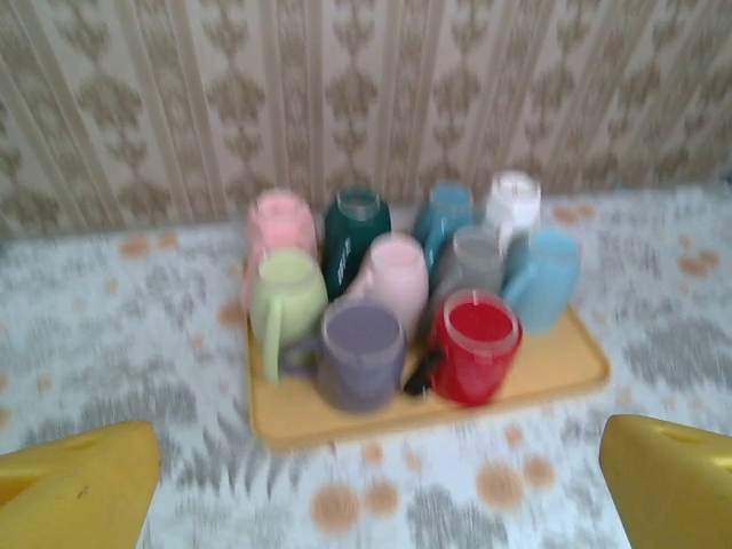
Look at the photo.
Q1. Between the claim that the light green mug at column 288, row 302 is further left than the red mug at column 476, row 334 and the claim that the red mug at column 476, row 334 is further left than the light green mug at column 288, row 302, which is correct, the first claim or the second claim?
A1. The first claim

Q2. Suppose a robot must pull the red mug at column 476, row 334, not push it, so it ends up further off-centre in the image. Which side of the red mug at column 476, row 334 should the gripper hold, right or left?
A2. Right

